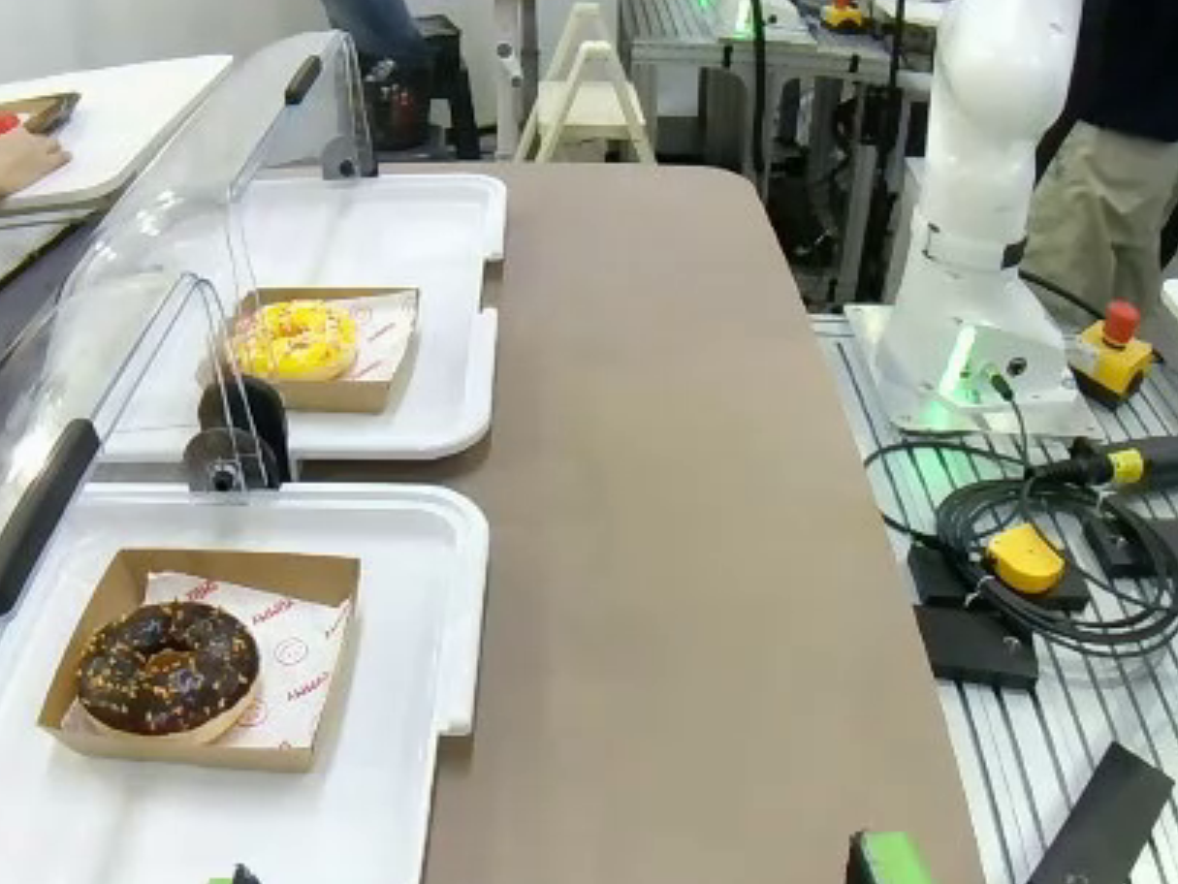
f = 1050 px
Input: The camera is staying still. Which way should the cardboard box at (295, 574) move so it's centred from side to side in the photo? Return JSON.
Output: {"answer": "right"}
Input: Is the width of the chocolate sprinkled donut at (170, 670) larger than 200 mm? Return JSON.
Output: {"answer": false}
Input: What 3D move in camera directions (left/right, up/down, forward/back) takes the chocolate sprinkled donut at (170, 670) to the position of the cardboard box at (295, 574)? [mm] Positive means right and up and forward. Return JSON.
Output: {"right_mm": 54, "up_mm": 47, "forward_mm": 59}
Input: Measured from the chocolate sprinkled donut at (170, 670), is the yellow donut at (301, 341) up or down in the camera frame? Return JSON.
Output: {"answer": "up"}
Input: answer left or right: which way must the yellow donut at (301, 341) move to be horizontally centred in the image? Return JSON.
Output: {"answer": "right"}
